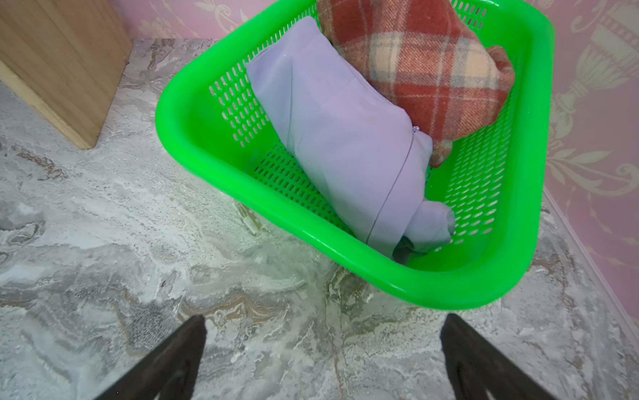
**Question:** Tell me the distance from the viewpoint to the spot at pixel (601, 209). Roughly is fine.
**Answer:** Approximately 26 centimetres

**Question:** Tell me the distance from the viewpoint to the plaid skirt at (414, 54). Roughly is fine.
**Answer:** Approximately 23 centimetres

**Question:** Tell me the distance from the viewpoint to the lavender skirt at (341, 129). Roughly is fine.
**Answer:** Approximately 19 centimetres

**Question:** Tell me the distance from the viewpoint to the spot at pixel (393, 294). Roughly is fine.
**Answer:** Approximately 12 centimetres

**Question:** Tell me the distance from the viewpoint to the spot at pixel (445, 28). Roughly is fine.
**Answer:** Approximately 22 centimetres

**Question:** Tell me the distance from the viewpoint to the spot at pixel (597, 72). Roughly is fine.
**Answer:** Approximately 25 centimetres

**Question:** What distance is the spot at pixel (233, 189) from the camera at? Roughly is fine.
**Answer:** Approximately 14 centimetres

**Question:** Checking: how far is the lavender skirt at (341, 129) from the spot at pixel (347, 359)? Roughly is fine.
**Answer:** Approximately 17 centimetres

